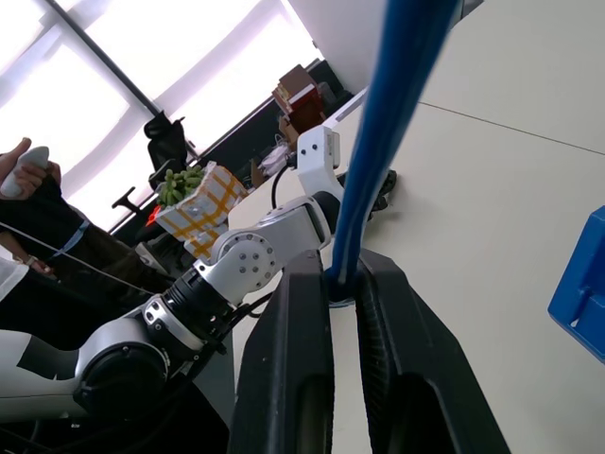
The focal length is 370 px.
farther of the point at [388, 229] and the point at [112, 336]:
The point at [388, 229]
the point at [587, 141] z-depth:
31.7 centimetres
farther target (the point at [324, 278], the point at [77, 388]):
The point at [77, 388]
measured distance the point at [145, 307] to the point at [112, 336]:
4.0 centimetres
